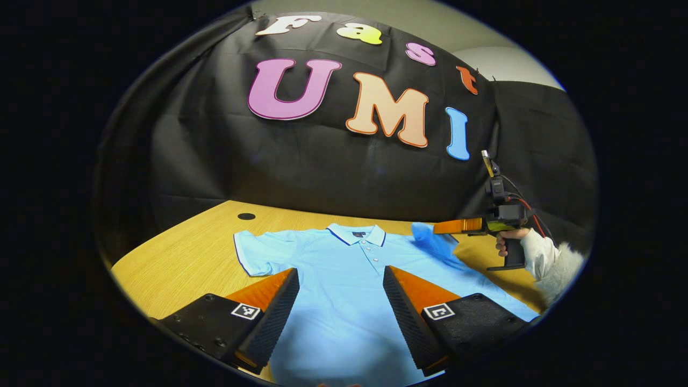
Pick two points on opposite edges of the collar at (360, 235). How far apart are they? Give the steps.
Physical size ≈ 14.4 cm
Edge pixels: (332, 234), (385, 236)
Apparent size = √((385 - 332)² + (236 - 234)²) = 53 px
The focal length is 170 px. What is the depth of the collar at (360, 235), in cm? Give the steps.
Distance from the camera = focal length × physical size / apparent size = 170 × 14.4 / 53 = 46.2 cm
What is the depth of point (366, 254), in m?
0.337
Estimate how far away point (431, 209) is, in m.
0.646
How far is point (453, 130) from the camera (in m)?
0.567
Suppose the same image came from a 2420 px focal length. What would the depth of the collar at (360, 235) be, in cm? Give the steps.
Distance from the camera = focal length × physical size / apparent size = 2420 × 14.4 / 53 = 657.5 cm
